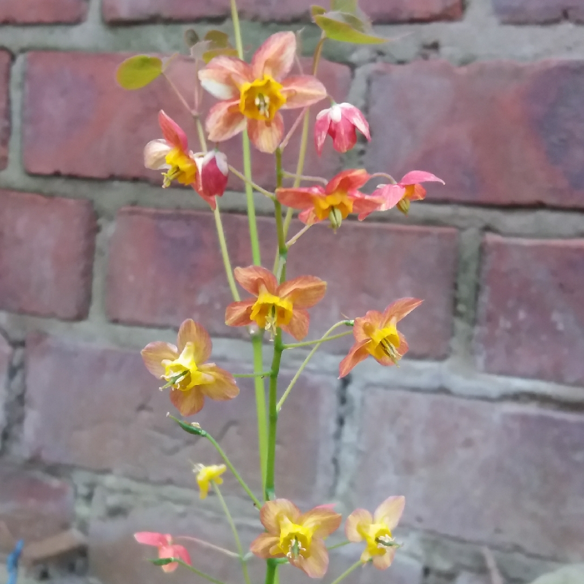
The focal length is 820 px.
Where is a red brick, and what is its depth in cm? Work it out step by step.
Location: (348, 261)
Edges: (110, 264), (453, 280)
Apparent span = sqrt((453 - 110)^2 + (280 - 264)^2) = 343 px
True span ≈ 19.2 cm
Distance from the camera = focal length * true span / apparent span = 820 * 19.2 / 343 = 45.9 cm
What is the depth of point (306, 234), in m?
0.46
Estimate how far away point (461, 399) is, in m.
0.44
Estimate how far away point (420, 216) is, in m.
0.45
